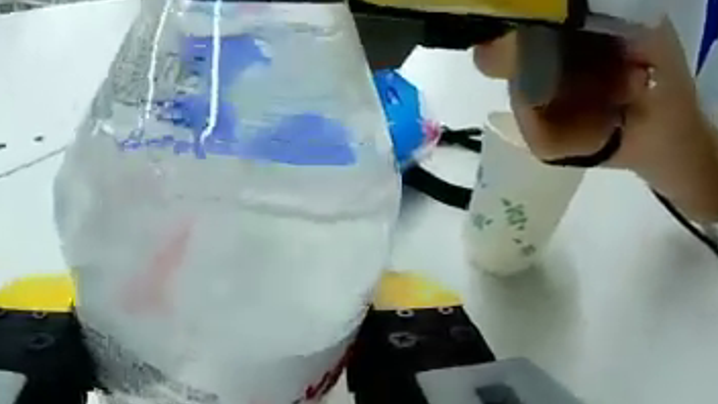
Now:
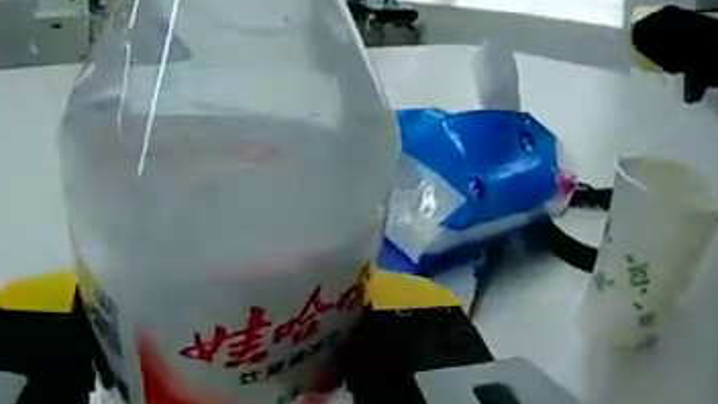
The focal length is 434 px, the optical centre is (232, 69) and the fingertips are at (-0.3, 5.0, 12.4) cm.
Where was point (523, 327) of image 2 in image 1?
[417, 265]
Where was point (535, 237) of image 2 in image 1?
[407, 181]
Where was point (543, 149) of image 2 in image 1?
[406, 101]
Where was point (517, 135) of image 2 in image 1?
[384, 91]
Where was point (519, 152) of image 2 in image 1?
[388, 106]
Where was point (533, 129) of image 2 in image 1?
[395, 82]
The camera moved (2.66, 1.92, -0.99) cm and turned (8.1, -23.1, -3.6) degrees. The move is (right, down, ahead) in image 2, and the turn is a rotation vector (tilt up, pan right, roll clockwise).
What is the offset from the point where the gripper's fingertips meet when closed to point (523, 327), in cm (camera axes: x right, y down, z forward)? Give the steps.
Same point in image 1: (417, 265)
Lens distortion: too large to triangulate
Depth by eye: about 14.9 cm
Right of the camera: about 14.3 cm
Down from the camera: about 12.7 cm
From the fingertips = (right, down, depth) - fingertips = (14.3, 12.7, 14.9) - (-0.3, 5.0, 12.4) = (14.6, 7.7, 2.5) cm
Would closing now pinch that exact spot? no
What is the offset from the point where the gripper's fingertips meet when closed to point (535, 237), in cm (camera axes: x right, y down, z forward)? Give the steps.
Same point in image 1: (407, 181)
Lens distortion: too large to triangulate
Depth by eye: about 22.7 cm
Right of the camera: about 20.8 cm
Down from the camera: about 11.5 cm
From the fingertips = (right, down, depth) - fingertips = (20.8, 11.5, 22.7) - (-0.3, 5.0, 12.4) = (21.1, 6.5, 10.3) cm
Would closing now pinch that exact spot? no
